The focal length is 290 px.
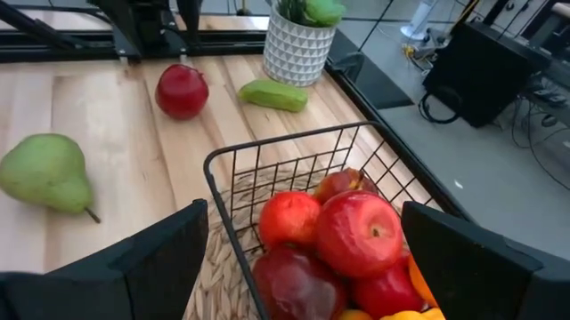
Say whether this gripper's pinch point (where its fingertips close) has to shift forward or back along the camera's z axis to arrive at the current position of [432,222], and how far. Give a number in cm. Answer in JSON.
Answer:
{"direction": "back", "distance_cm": 2.0}

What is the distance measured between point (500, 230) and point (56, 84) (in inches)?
78.79

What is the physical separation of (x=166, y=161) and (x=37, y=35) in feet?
1.006

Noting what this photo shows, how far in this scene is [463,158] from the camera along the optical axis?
1.959 meters

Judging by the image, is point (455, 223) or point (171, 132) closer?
point (455, 223)

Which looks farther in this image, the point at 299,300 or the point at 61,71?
the point at 61,71

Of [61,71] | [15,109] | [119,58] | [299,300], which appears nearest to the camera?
[299,300]

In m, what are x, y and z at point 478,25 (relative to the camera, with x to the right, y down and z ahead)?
(1.460, -1.017, 2.142)

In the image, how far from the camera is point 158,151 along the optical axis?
41.9 cm

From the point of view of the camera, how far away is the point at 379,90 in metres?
2.291

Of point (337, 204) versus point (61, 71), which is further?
point (61, 71)

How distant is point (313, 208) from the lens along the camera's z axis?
1.015 ft

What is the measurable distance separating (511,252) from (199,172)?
0.386m

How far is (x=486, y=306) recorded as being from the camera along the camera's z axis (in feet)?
0.229

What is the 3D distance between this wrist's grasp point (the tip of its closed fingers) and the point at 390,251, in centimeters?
17.0

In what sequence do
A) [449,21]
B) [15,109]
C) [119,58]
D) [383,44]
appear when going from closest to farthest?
[15,109]
[119,58]
[383,44]
[449,21]

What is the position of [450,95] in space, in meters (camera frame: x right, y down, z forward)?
(1.352, -0.535, 2.328)

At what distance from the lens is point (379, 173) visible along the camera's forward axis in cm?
49.3

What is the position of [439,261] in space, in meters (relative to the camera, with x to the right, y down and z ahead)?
(0.047, 0.030, 0.086)

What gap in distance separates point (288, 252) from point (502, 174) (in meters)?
2.225

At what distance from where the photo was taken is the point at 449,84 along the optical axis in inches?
91.32

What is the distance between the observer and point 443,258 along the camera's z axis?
0.276 ft

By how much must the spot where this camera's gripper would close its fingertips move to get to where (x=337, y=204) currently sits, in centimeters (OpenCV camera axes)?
(4.0, 2.0, 15.8)

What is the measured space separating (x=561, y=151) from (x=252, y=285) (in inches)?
121.65

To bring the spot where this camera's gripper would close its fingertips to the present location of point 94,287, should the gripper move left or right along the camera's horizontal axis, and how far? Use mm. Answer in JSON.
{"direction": "left", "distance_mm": 43}

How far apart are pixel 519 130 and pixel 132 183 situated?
2.953m

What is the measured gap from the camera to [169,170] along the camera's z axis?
15.84 inches
